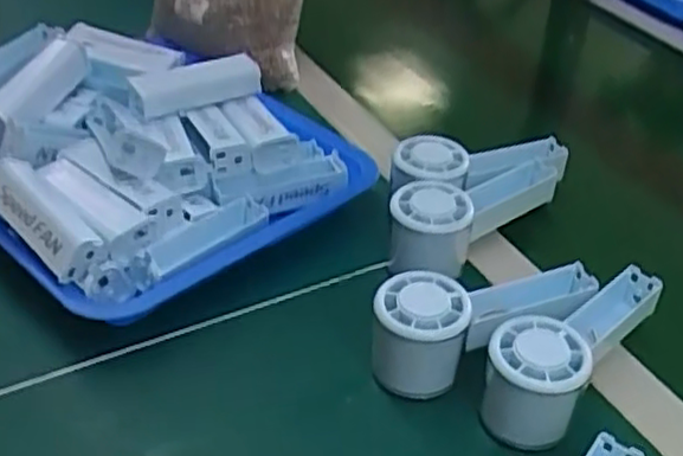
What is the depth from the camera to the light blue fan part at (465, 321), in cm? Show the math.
Edges: (372, 301), (598, 290)
Real size across the line of sight ≈ 14.4 cm
Size in pixels = √((598 − 372)² + (301 − 290)²) = 226 px
Focal length ≈ 810 px
Depth = focal length × real size ÷ size in pixels = 810 × 14.4 ÷ 226 = 51.6 cm
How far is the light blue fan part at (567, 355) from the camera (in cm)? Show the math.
Edges: (633, 265), (505, 444)
Real size across the line of sight ≈ 13.7 cm
Size in pixels = √((633 − 505)² + (444 − 265)²) = 220 px
Depth = focal length × real size ÷ size in pixels = 810 × 13.7 ÷ 220 = 50.4 cm
